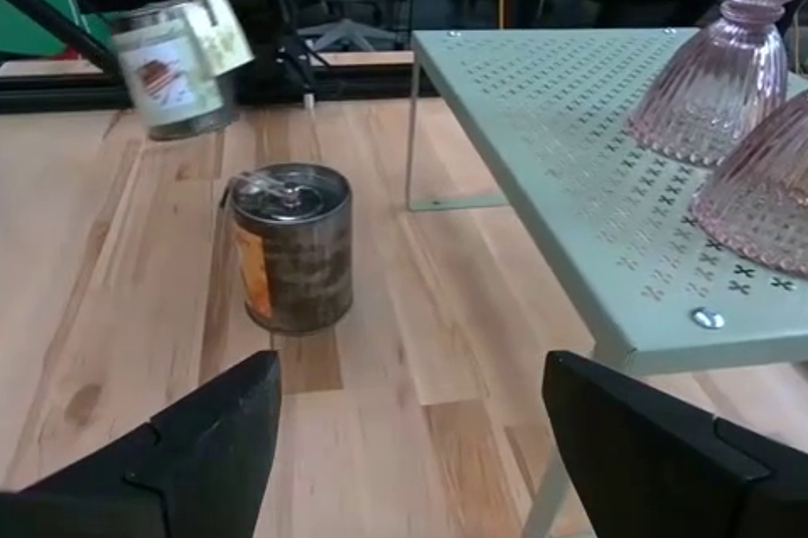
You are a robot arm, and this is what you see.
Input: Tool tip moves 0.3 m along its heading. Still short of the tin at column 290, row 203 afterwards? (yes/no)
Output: no
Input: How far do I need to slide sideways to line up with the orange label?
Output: Approximately 0.084 m left.
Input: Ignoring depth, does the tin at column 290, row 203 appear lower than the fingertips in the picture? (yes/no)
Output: No.
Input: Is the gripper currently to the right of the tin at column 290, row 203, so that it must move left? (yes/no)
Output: yes
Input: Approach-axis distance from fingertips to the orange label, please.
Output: About 0.219 m.
